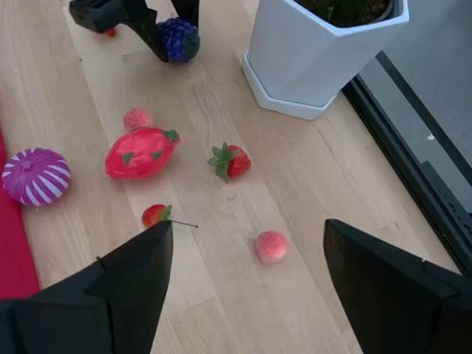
The pink ball seen at x=272, y=246 vs the purple-white striped ball seen at x=36, y=172: which is smaller in real life?
[A] the pink ball
[B] the purple-white striped ball
-> A
Relative to the strawberry seen at x=231, y=161, is the pink ball seen at x=272, y=246 up or down in the image?
[A] down
[B] up
-> A
Getting the red fruit seen at x=157, y=212 to the pink ball seen at x=272, y=246 means moving it which way on screen, right or left?
[A] left
[B] right
-> B
In terms of the image's left and right, which way does the strawberry seen at x=231, y=161 go to reach the red fruit seen at x=157, y=212?
[A] left
[B] right
-> A
is the purple-white striped ball seen at x=36, y=172 left or right of the pink ball seen at x=272, y=246 in this picture?
[A] right
[B] left
-> B
